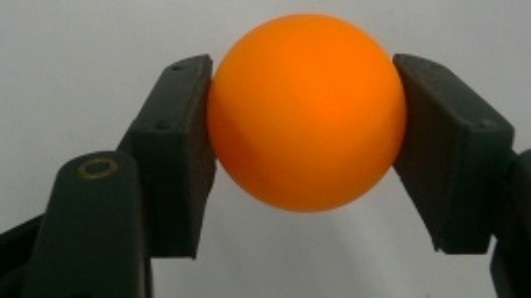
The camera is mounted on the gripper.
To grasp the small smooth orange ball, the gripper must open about 4cm.
